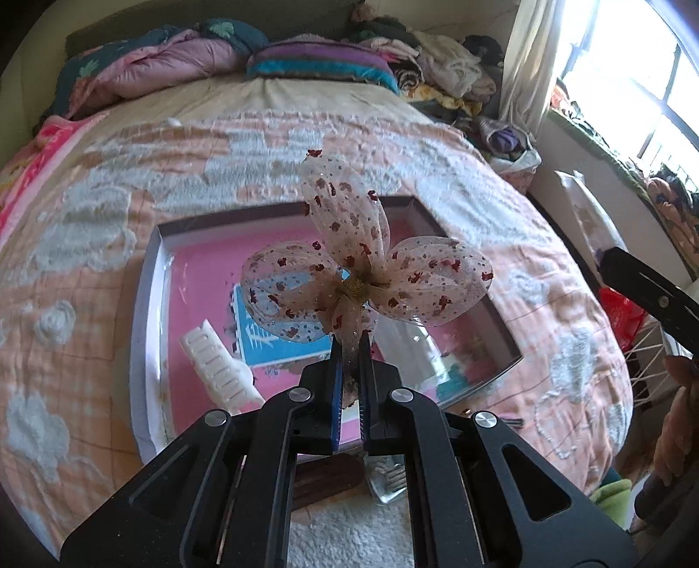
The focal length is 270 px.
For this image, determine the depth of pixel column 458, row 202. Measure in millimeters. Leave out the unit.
404
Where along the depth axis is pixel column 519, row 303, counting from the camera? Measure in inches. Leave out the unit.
11.2
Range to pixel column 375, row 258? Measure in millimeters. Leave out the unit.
109
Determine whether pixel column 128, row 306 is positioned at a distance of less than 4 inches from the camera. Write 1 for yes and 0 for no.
0
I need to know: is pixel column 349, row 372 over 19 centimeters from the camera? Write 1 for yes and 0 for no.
0
